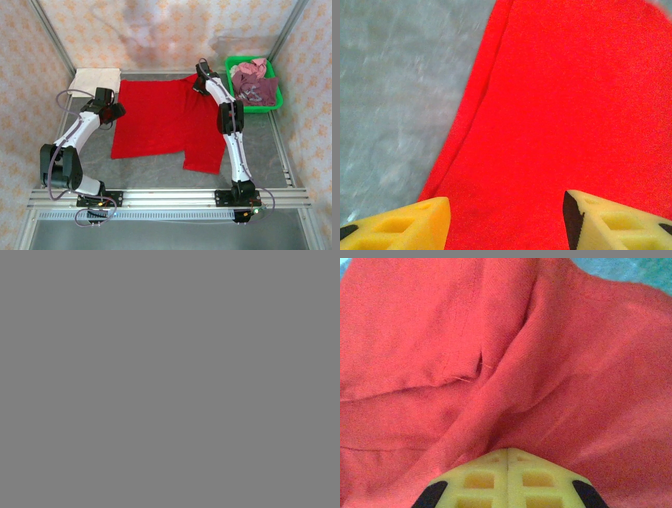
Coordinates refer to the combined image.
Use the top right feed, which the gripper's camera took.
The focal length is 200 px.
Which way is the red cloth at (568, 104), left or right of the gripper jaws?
I'd say right.
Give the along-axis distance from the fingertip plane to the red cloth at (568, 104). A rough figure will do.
That'd be 16 cm.
